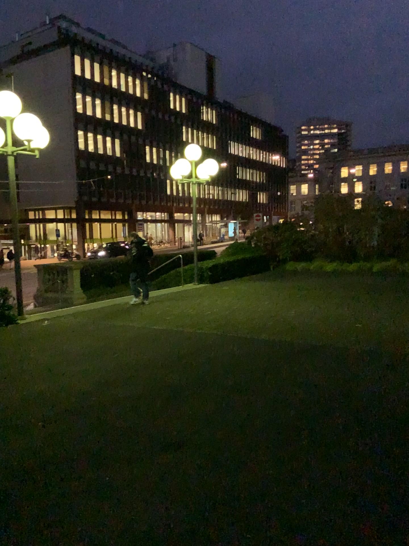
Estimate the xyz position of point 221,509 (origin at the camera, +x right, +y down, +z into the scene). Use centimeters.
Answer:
(10, 139, 259)

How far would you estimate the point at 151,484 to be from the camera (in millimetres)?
2873

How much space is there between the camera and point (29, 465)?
3.15 meters

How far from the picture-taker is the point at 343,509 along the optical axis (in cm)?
256

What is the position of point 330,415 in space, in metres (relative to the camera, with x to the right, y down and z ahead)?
(1.08, 1.26, 3.84)

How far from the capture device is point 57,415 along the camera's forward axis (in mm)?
4008

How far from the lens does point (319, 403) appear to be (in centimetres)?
412

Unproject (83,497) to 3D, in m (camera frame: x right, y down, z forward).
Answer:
(-0.74, 1.40, 2.76)

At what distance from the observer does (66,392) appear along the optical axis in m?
4.59

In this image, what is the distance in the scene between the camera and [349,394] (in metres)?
4.30

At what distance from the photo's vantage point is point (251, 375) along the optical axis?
490 cm

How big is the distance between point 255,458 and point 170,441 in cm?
68

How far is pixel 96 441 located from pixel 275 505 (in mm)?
1512

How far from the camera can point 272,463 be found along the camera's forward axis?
3.11 metres
